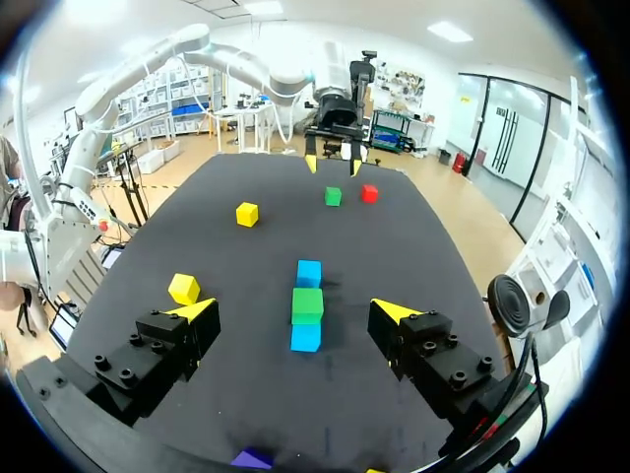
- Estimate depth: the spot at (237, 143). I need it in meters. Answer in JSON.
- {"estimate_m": 3.218}
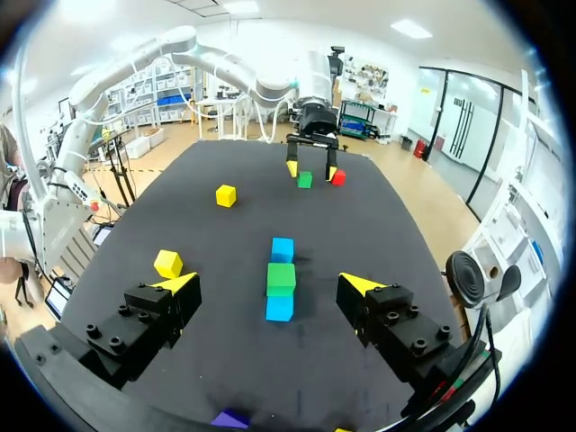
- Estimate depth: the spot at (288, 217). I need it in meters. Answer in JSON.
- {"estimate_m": 0.364}
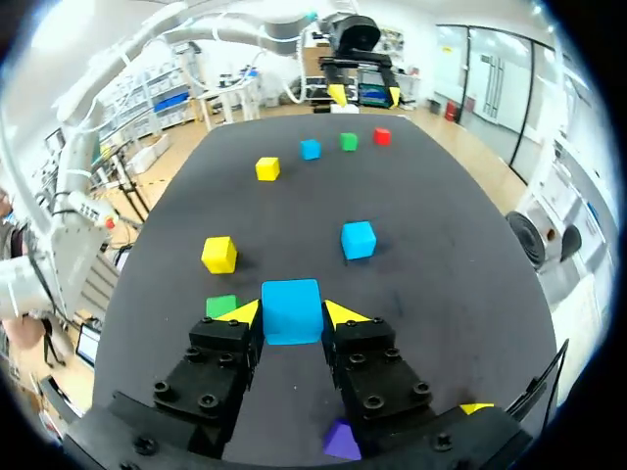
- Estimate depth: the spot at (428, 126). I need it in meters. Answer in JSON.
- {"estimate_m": 2.575}
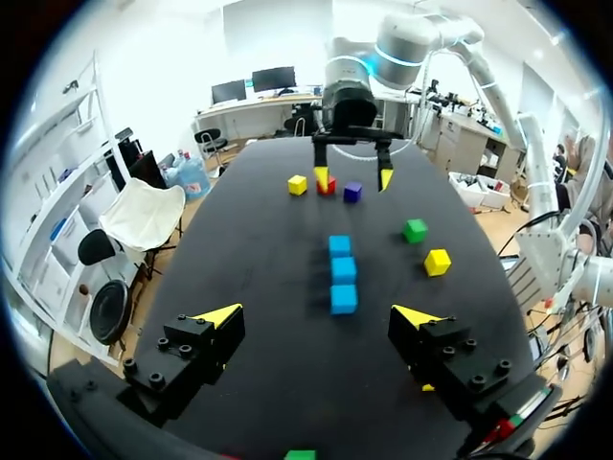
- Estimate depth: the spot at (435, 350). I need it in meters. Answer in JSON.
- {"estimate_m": 0.061}
